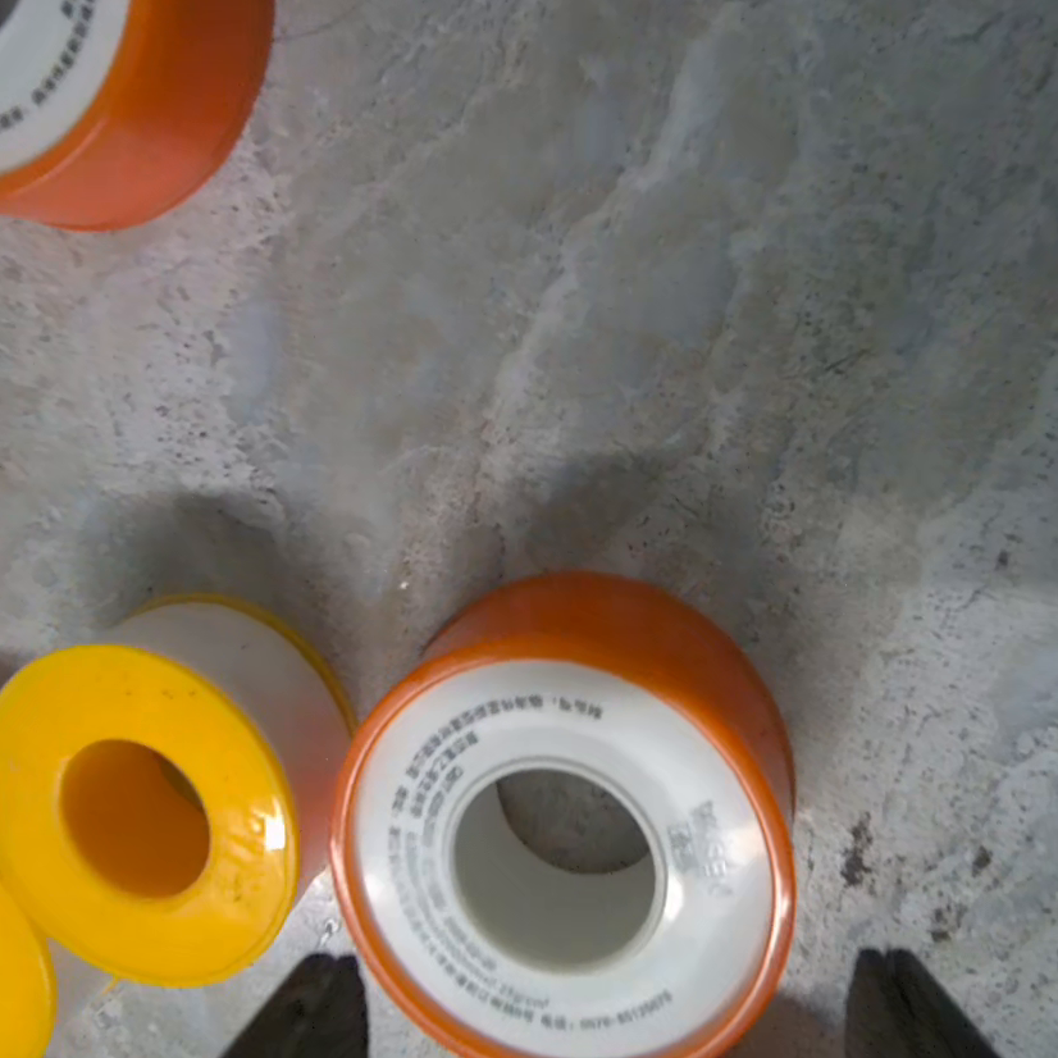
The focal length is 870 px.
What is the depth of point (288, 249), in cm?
14.0
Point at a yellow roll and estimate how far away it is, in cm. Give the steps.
Position in the image: (182, 829)
Opposite edges: (56, 937), (269, 618)
Span in the image = √((269 − 56)² + (937 − 618)²) = 384 px
Actual span ≈ 6.3 cm
Depth = focal length × actual span / span in the image = 870 × 6.3 / 384 = 14.3 cm
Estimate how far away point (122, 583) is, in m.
0.16
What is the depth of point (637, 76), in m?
0.13
